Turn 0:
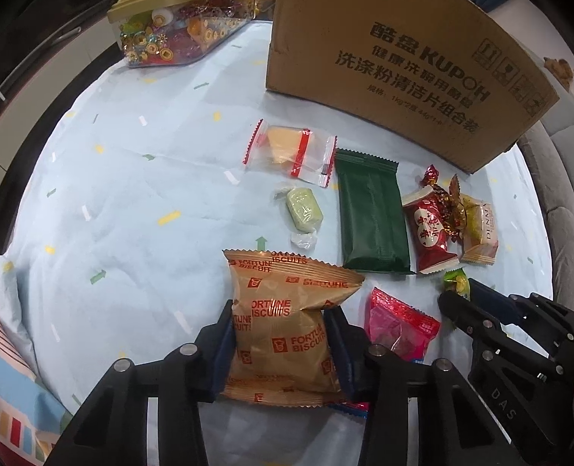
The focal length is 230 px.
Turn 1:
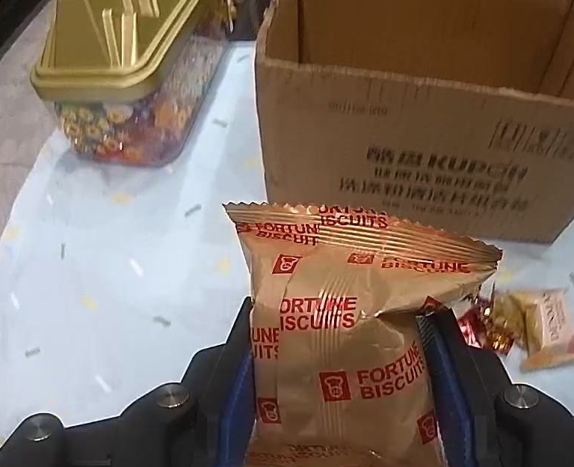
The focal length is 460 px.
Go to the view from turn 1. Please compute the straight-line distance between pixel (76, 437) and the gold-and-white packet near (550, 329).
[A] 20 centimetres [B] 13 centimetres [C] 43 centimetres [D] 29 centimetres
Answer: D
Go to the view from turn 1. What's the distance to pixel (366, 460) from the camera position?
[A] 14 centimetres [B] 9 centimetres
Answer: B
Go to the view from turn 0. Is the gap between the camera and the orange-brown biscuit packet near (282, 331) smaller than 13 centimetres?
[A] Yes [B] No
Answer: A
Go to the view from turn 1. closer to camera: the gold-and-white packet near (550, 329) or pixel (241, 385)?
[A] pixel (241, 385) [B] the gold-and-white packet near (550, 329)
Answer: A
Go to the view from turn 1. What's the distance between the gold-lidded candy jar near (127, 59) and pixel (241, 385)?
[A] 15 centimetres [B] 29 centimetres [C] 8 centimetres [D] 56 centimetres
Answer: B
